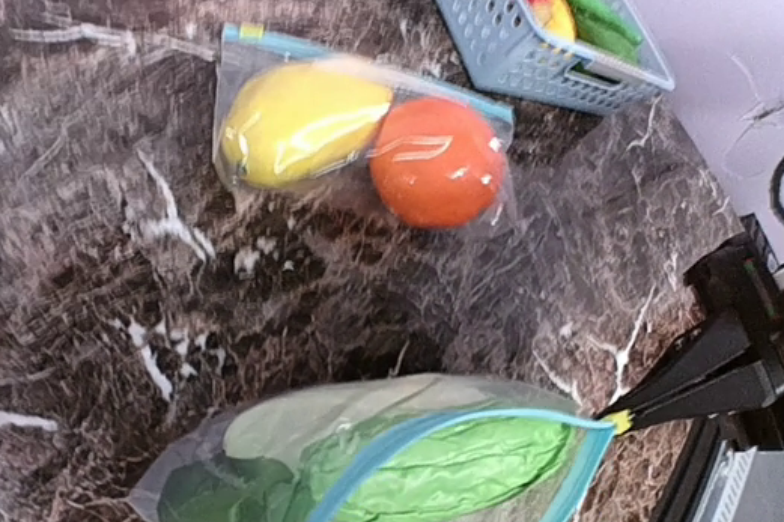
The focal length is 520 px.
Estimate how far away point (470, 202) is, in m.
0.258
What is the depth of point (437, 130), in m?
0.247
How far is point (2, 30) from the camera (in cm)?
23.1
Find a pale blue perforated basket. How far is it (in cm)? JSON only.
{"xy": [510, 54], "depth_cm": 32.8}
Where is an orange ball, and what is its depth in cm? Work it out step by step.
Position in the image: (440, 166)
Edges: (375, 144), (500, 186)
Size in the image = sqrt((500 - 375)**2 + (186 - 144)**2) = 132 px
Actual size ~ 6.9 cm
Distance = focal length * actual size / size in the image = 520 * 6.9 / 132 = 27.2 cm
